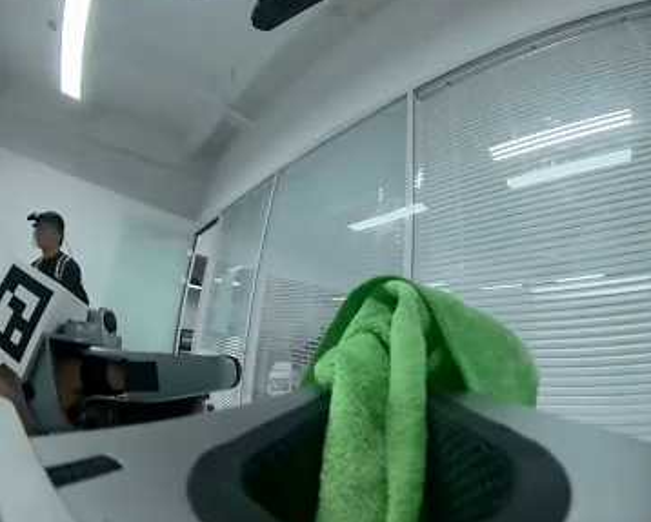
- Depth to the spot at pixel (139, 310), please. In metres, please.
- 2.93 m or so.
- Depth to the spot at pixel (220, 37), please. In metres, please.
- 1.90 m or so.
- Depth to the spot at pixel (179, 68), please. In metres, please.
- 2.22 m or so.
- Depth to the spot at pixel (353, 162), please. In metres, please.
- 1.26 m or so.
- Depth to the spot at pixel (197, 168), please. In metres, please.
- 3.60 m or so.
